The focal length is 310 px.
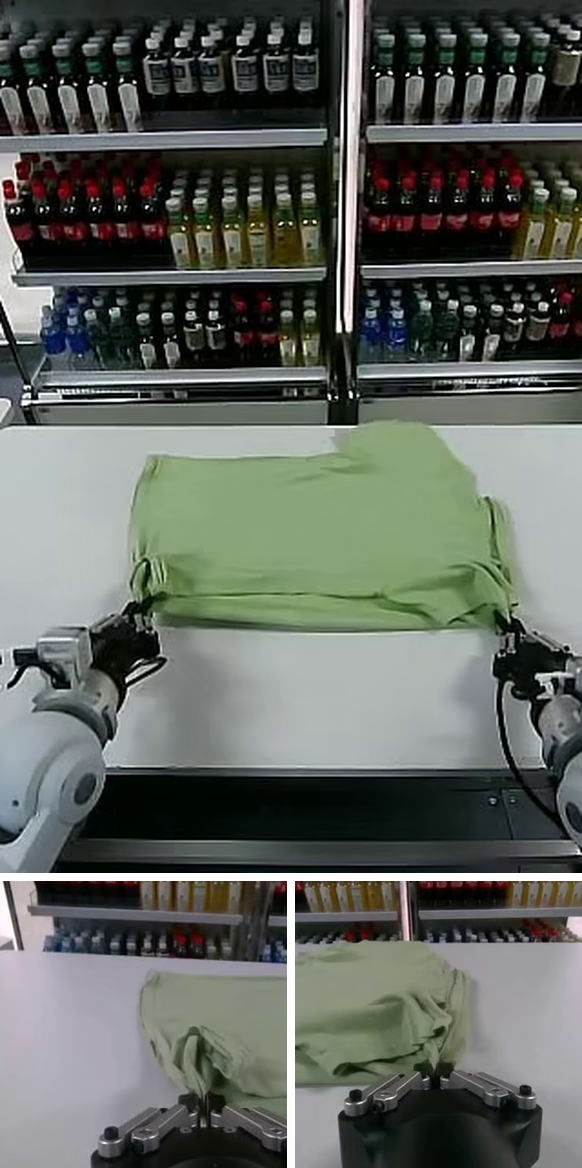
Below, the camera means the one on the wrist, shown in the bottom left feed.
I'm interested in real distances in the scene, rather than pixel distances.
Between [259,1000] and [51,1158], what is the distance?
12.89 inches

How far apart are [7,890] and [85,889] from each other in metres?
0.287

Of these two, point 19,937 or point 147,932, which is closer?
point 19,937

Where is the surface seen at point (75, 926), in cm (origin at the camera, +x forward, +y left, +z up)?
(161.0, 34.2, 49.9)

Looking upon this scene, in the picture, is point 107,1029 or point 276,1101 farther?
point 107,1029

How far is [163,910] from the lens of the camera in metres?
1.283

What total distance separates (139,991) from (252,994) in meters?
0.165

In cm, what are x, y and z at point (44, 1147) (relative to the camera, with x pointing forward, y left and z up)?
(22.6, 6.9, -8.7)

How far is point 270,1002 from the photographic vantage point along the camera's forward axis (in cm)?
41.1

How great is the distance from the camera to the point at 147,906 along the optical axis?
128.2 centimetres

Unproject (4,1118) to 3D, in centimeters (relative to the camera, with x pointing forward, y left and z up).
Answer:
(25.0, 10.6, -7.3)

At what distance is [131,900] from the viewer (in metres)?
1.295

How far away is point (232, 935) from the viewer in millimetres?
1410

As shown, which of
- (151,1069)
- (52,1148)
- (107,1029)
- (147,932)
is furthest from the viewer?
(147,932)

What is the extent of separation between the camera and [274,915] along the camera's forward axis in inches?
48.39

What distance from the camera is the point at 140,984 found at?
45.9 cm

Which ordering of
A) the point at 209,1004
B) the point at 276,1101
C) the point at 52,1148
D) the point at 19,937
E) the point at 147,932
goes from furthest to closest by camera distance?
the point at 147,932 > the point at 19,937 > the point at 209,1004 > the point at 276,1101 > the point at 52,1148

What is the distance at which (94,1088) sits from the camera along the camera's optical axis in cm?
27.6

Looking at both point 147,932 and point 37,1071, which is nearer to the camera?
point 37,1071

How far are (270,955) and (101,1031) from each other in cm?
124.5

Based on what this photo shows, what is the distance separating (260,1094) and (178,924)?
52.97 inches

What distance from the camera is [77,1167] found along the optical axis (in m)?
0.211

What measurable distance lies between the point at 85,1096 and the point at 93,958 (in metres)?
0.337
